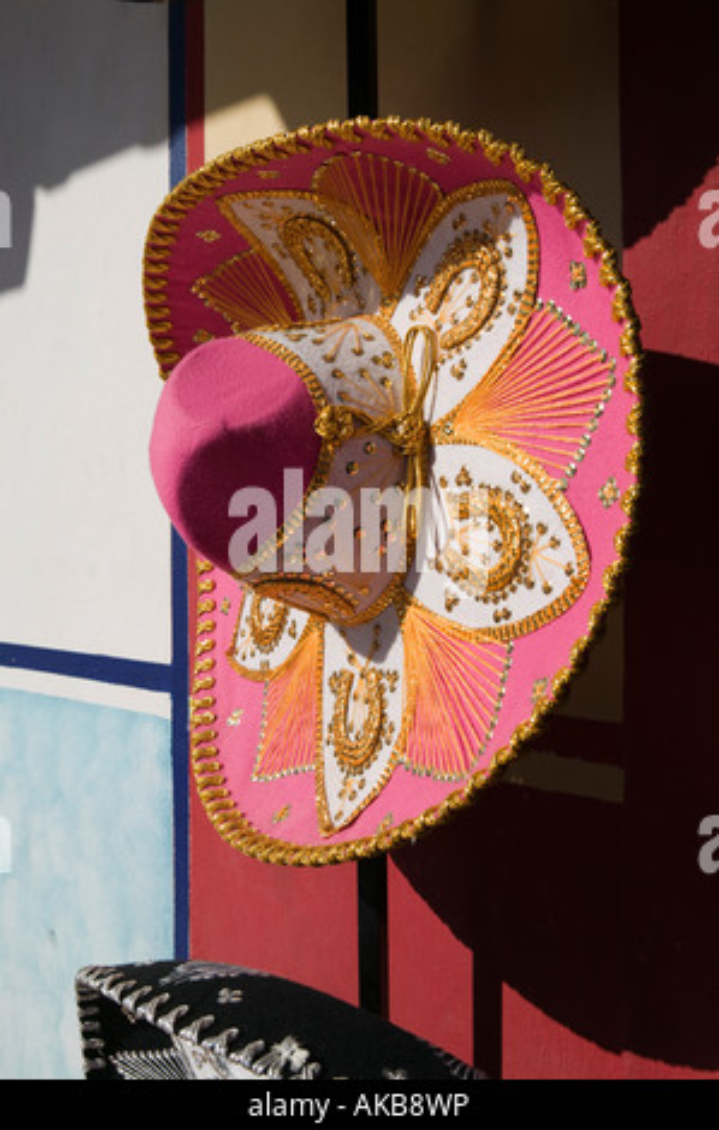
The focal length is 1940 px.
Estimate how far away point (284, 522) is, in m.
1.439
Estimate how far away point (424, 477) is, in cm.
146.9
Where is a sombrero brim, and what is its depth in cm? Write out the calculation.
Location: (506, 414)
Edge pixels: (369, 854), (441, 126)
Size in pixels = √((441 - 369)² + (854 - 126)²) = 732 px
Actual size ≈ 54.0 cm
Distance from the camera = focal length · actual size / size in pixels = 1940 · 54.0 / 732 = 143.1 cm
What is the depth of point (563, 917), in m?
1.562
